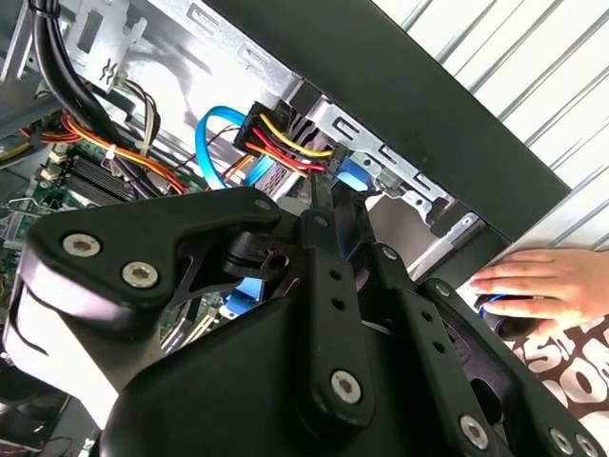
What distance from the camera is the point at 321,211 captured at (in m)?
0.125

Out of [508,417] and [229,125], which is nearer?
[508,417]

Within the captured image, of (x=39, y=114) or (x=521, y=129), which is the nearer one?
(x=39, y=114)

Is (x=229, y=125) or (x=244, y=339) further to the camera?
(x=229, y=125)

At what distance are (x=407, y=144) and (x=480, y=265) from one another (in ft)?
0.261

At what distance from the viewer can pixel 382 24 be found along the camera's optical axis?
136mm

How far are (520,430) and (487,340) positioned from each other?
0.081 ft

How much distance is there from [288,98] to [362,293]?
8.5cm

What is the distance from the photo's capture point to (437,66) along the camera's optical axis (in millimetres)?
144

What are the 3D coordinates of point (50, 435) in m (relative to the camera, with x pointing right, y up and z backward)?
(-0.222, -0.185, -0.328)

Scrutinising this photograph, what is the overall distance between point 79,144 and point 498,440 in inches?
13.94

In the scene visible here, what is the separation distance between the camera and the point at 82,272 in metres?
0.064

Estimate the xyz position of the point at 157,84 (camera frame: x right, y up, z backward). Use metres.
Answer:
(-0.121, 0.117, -0.310)

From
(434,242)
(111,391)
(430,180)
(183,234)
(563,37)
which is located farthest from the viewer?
(563,37)

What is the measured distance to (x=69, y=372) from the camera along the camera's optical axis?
7.1cm

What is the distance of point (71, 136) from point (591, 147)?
1.474 ft

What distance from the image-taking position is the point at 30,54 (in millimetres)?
206

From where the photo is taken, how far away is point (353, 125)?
0.160 metres

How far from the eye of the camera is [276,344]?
2.91 inches

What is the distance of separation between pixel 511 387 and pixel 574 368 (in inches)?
23.56

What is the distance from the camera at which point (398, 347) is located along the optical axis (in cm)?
8.9

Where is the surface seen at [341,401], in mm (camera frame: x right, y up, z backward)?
(6, -28, -61)

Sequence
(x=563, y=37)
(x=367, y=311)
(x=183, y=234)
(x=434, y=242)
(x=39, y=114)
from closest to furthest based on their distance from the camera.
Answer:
1. (x=183, y=234)
2. (x=367, y=311)
3. (x=434, y=242)
4. (x=39, y=114)
5. (x=563, y=37)
